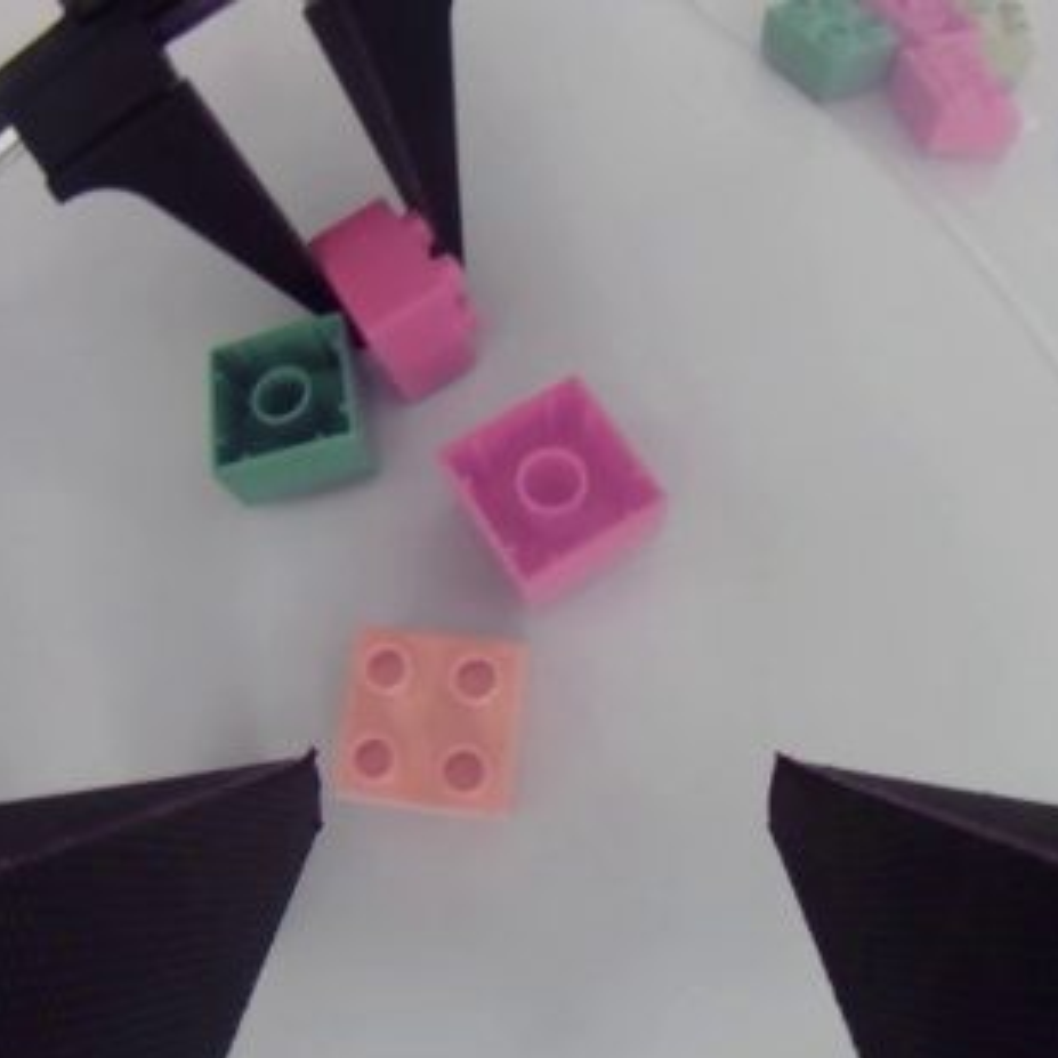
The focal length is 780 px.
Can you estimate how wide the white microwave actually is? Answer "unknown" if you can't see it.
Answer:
unknown
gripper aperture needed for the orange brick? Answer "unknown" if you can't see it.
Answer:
I'd say 3.2 cm.
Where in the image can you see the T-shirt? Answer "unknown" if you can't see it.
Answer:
unknown
